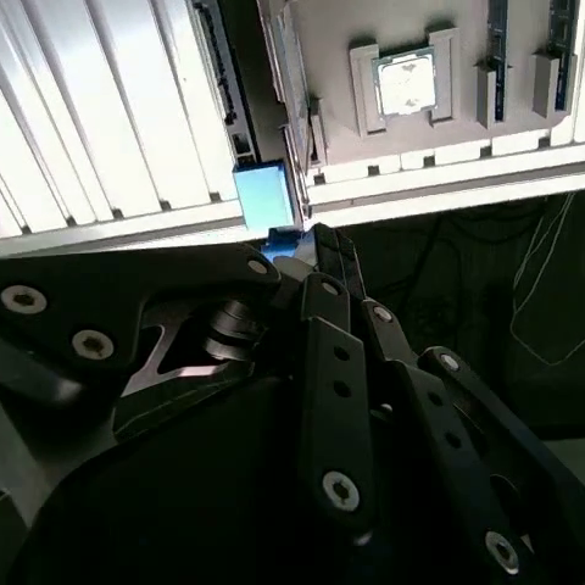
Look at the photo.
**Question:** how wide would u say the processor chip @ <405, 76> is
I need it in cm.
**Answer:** about 3cm

